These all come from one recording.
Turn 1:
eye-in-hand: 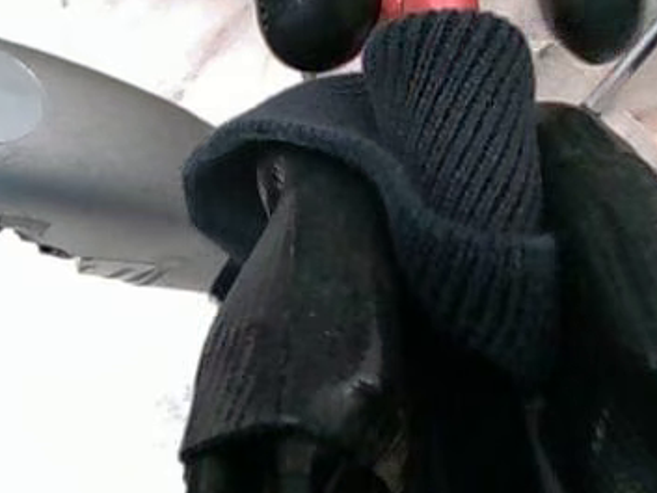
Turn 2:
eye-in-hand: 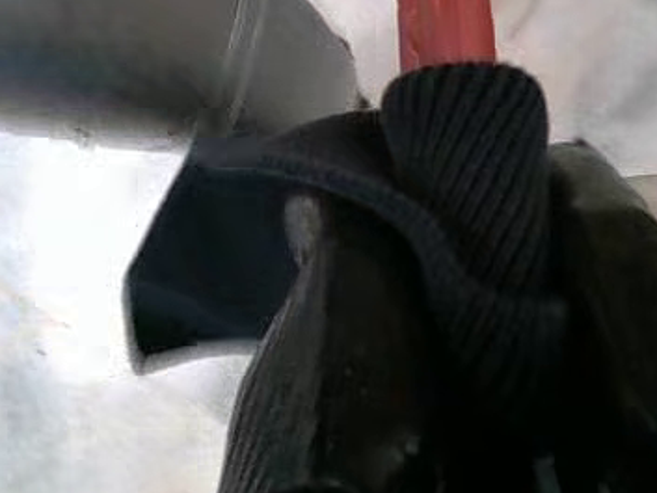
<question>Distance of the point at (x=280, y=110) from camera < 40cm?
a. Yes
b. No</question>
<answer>a. Yes</answer>
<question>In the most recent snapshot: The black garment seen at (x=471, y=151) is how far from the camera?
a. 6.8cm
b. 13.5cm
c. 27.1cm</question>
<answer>a. 6.8cm</answer>
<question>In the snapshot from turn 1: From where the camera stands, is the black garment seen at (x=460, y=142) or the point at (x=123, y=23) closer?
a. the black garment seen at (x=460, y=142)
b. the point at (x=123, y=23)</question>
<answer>a. the black garment seen at (x=460, y=142)</answer>
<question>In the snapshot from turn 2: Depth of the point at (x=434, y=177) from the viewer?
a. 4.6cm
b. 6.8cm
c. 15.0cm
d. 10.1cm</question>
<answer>b. 6.8cm</answer>
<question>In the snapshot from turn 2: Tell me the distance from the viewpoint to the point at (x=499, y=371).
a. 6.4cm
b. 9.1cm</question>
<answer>a. 6.4cm</answer>
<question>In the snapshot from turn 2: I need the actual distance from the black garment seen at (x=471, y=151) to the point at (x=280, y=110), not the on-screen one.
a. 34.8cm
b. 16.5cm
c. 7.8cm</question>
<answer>b. 16.5cm</answer>
